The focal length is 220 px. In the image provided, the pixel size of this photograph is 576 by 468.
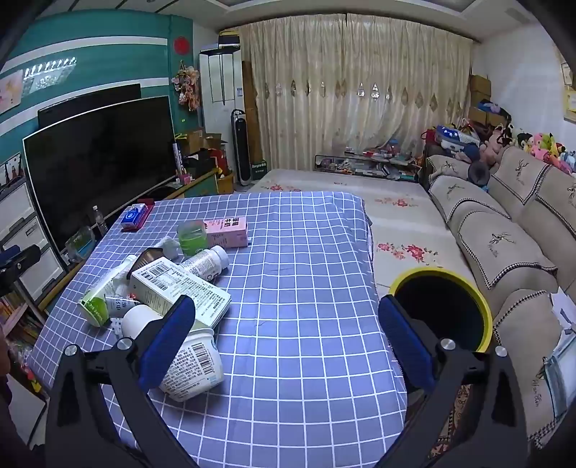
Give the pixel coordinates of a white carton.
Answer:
[180,292]

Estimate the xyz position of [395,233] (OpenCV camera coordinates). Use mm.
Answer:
(719, -15, 1340)

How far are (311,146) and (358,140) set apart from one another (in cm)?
62.2

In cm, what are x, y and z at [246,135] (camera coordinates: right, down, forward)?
(-45.2, -114.0, 229.7)

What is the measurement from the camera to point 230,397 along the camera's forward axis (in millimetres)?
184

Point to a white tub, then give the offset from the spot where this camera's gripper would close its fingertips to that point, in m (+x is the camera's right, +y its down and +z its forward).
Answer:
[194,363], offset (-0.078, 0.071, 0.024)

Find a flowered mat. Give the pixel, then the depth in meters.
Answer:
[359, 187], 2.043 meters

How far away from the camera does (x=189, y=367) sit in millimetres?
148

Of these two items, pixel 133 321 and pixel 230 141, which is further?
pixel 230 141

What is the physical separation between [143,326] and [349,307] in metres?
0.252

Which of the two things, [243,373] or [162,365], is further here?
[243,373]

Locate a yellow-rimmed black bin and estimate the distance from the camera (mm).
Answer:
(446,310), 378 mm

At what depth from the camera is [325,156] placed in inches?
102.27

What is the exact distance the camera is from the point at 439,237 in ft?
4.172

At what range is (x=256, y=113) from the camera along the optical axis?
8.616ft

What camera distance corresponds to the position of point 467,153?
150.6 cm

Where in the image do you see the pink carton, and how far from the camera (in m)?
(226, 232), 0.393 m

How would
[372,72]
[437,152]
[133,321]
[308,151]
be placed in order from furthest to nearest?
[308,151]
[372,72]
[437,152]
[133,321]

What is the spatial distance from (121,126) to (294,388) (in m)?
1.977

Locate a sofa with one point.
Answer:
[504, 230]

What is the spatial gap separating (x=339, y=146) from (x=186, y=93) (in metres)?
1.973

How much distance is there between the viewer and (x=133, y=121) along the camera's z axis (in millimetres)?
1327

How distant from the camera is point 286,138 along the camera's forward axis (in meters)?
2.733
